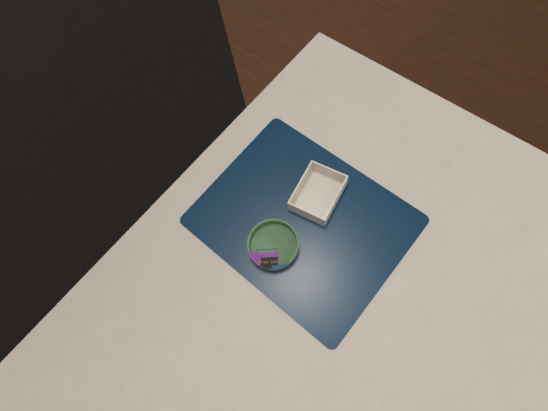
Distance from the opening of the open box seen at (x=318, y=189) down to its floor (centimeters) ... 2.5cm
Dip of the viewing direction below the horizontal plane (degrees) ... 68°
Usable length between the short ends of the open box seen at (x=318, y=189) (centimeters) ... 7.6cm
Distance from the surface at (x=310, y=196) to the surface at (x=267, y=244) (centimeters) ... 10.2cm
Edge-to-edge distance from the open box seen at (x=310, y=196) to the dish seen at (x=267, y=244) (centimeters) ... 2.4cm
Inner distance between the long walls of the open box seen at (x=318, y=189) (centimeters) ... 5.8cm
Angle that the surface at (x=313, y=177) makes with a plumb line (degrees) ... 89°
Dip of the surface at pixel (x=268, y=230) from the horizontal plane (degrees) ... 0°
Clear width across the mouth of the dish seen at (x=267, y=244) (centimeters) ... 7.1cm
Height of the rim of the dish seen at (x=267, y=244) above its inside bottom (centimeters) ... 1.3cm
